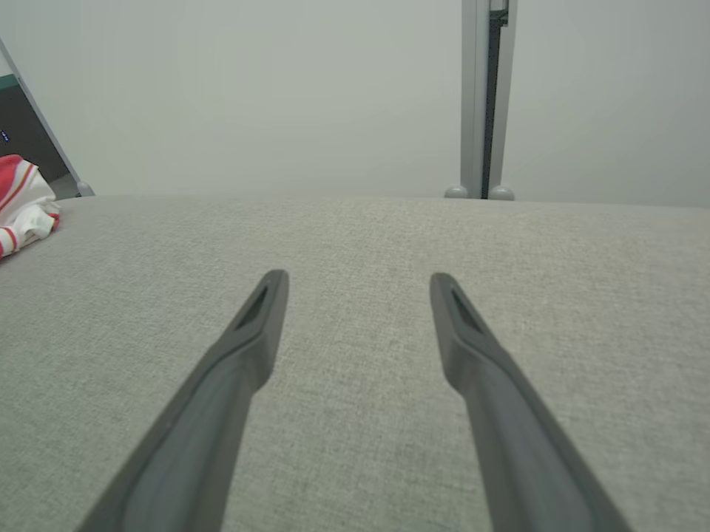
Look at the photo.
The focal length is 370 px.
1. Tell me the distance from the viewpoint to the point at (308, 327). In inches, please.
7.8
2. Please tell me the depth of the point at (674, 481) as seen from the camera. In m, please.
0.114
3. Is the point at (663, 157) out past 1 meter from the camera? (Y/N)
N
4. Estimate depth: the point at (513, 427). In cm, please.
6.2
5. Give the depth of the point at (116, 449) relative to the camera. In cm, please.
15.7
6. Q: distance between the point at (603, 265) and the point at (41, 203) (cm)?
53.1
